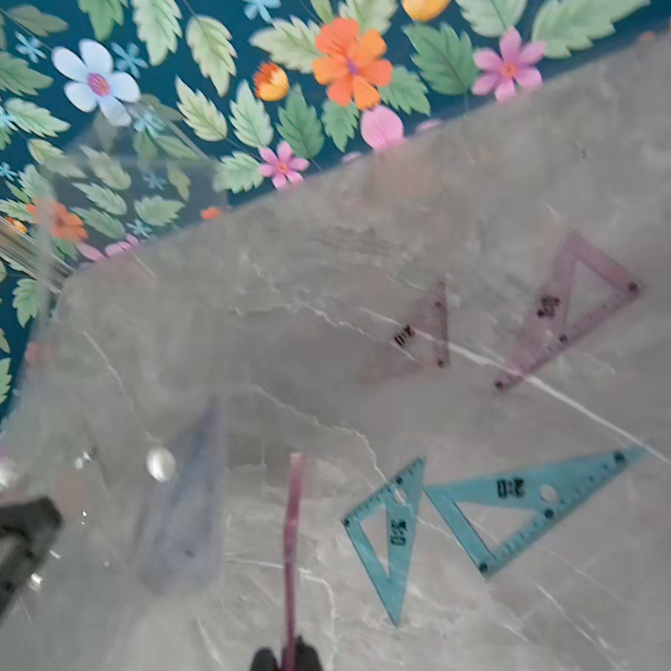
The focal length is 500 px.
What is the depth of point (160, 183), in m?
0.638
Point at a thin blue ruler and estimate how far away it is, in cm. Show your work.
Location: (400, 493)
Edge pixels: (346, 531), (413, 542)
Apparent size = √((413 - 346)² + (542 - 531)²) = 68 px
Physical size ≈ 4.8 cm
Depth = focal length × physical size / apparent size = 500 × 4.8 / 68 = 35.3 cm
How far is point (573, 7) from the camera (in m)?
0.376
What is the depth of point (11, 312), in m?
0.826
